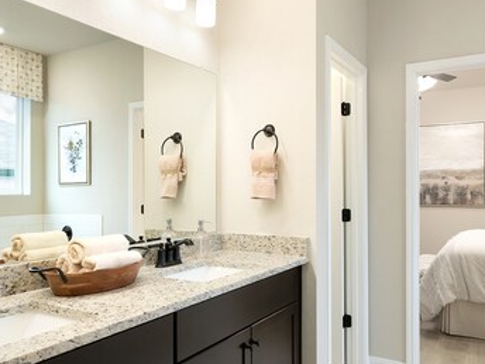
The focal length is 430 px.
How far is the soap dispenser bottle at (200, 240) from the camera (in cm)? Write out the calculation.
Edges: (201, 219), (199, 257)
Physical size ≈ 20.8 cm
Size in pixels = sqrt((201 - 199)^2 + (257 - 219)^2) = 38 px
Depth = focal length * physical size / size in pixels = 430 * 20.8 / 38 = 235.4 cm
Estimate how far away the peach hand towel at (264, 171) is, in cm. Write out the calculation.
Edges: (264, 150), (264, 199)
Physical size ≈ 26.3 cm
Size in pixels = 199 - 150 = 49 px
Depth = focal length * physical size / size in pixels = 430 * 26.3 / 49 = 230.8 cm
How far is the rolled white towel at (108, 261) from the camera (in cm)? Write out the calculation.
Edges: (81, 264), (142, 257)
Physical size ≈ 22.6 cm
Size in pixels = sqrt((142 - 81)^2 + (264 - 257)^2) = 61 px
Depth = focal length * physical size / size in pixels = 430 * 22.6 / 61 = 159.3 cm
